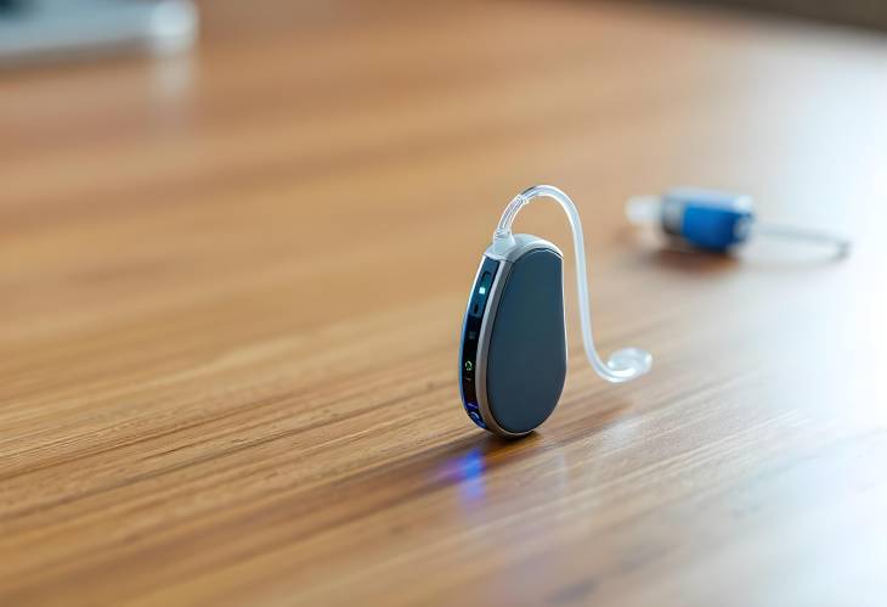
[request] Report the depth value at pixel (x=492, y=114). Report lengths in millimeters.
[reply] 496 millimeters
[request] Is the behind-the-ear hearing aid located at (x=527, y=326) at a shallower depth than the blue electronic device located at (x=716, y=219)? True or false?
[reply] true
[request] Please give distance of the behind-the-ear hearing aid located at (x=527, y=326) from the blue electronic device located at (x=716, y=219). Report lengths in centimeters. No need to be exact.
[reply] 10 centimeters
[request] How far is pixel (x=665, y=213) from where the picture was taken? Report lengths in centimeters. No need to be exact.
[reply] 39 centimeters
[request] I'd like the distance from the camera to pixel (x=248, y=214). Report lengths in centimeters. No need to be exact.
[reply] 42 centimeters
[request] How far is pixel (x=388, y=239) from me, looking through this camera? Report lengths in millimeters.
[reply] 397 millimeters
